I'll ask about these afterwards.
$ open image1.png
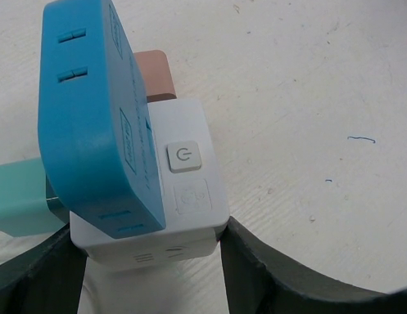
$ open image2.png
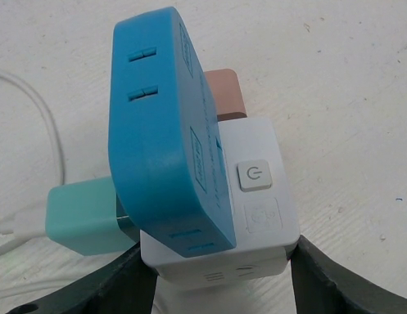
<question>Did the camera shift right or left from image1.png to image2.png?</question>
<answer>left</answer>
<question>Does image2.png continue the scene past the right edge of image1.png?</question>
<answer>no</answer>
